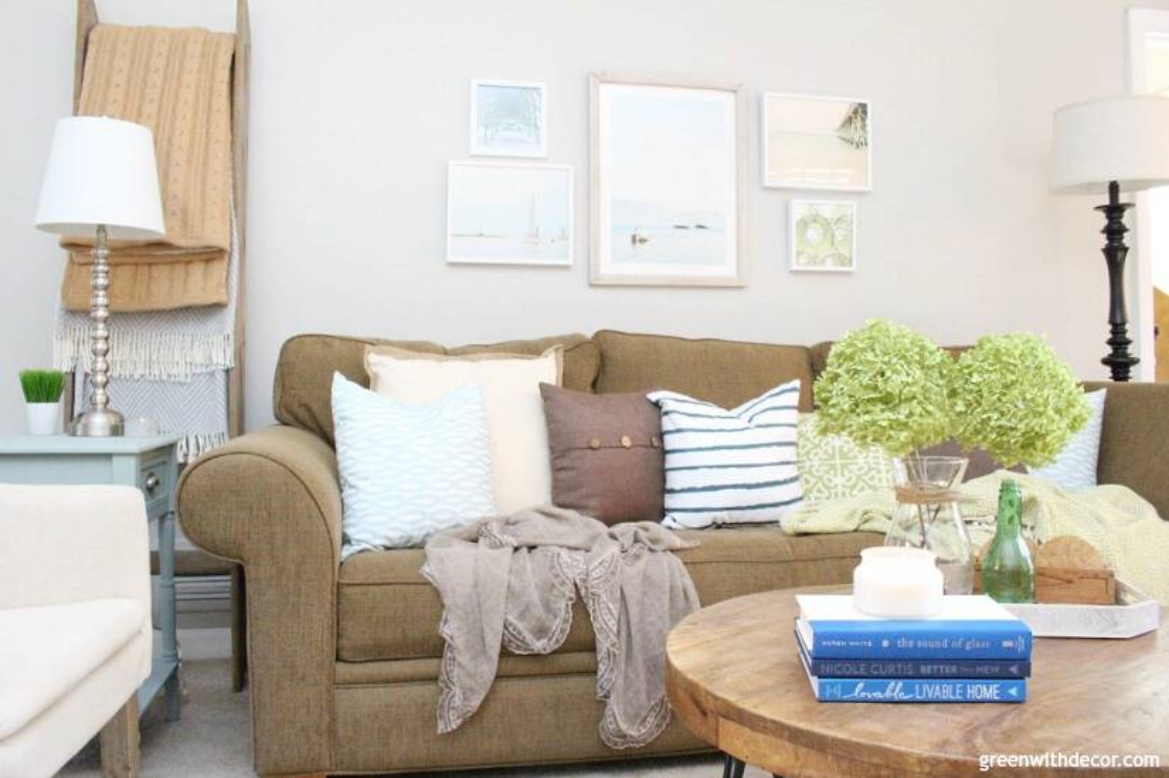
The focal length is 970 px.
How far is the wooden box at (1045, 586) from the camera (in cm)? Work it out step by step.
Edge pixels: (974, 583), (1118, 588)
Actual size ≈ 18.9 cm
Size in pixels = √((1118 - 974)² + (588 - 583)²) = 144 px
Depth = focal length · actual size / size in pixels = 970 · 18.9 / 144 = 127.3 cm
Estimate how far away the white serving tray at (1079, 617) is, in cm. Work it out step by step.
Edge pixels: (1005, 607), (1159, 607)
Actual size ≈ 19.7 cm
Size in pixels = 1159 - 1005 = 154 px
Depth = focal length · actual size / size in pixels = 970 · 19.7 / 154 = 124.1 cm
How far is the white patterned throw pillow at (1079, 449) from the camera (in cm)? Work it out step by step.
Edge pixels: (1106, 388), (1039, 478)
Actual size ≈ 29.9 cm
Size in pixels = √((1106 - 1039)² + (478 - 388)²) = 112 px
Depth = focal length · actual size / size in pixels = 970 · 29.9 / 112 = 259.0 cm
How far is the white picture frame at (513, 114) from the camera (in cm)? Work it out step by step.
Edge pixels: (508, 81), (508, 158)
Actual size ≈ 24.0 cm
Size in pixels = 158 - 81 = 77 px
Depth = focal length · actual size / size in pixels = 970 · 24.0 / 77 = 302.3 cm
